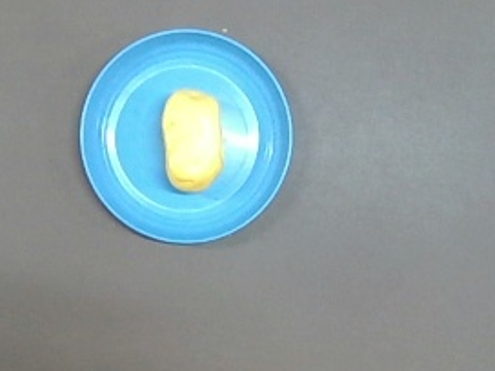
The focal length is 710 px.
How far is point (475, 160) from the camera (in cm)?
67.8
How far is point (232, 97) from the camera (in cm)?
66.6
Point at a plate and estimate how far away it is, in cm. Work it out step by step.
Pixel: (122, 146)
Edges: (80, 136), (292, 136)
Span in the image = 292 - 80 = 212 px
Real span ≈ 19.7 cm
Depth = focal length × real span / span in the image = 710 × 19.7 / 212 = 66.0 cm
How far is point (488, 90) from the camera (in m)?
0.671
